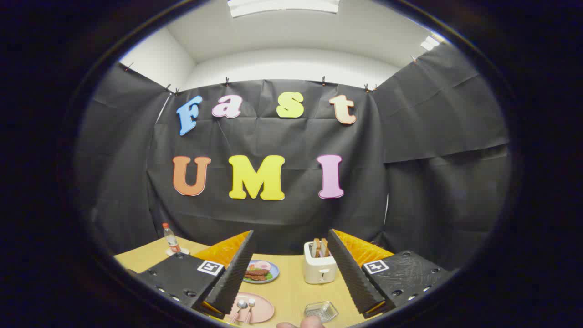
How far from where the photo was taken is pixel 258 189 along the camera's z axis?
0.844 m

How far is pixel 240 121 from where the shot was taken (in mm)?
898

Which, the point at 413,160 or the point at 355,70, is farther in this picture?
the point at 355,70

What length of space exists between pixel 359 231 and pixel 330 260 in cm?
51.5

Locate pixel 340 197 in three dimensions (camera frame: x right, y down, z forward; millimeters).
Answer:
(282, 224, 880)

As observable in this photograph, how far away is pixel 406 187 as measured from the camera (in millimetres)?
673

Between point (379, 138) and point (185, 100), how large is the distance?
5.214ft

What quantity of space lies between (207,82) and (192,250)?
1494 mm

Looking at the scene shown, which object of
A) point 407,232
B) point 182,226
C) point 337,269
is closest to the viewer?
point 337,269

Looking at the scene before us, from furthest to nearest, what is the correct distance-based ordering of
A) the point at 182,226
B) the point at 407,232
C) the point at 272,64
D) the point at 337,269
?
the point at 272,64 → the point at 182,226 → the point at 407,232 → the point at 337,269

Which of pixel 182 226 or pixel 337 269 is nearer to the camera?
pixel 337 269

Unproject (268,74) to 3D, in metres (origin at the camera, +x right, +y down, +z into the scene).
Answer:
(-0.233, -0.931, 1.017)

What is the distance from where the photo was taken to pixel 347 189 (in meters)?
0.888

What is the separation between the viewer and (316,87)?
1.033 metres

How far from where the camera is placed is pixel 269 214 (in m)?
0.814

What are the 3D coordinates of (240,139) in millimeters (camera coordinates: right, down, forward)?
(-351, -204, 878)

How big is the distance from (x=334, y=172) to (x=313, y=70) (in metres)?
1.080

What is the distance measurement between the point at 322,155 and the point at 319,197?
0.993ft

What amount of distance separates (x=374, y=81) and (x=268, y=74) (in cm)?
102.6

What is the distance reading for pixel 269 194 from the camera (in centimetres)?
84.5

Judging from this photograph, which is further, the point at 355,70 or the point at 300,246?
the point at 355,70

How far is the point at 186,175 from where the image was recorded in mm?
780

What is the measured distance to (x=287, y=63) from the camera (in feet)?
3.484
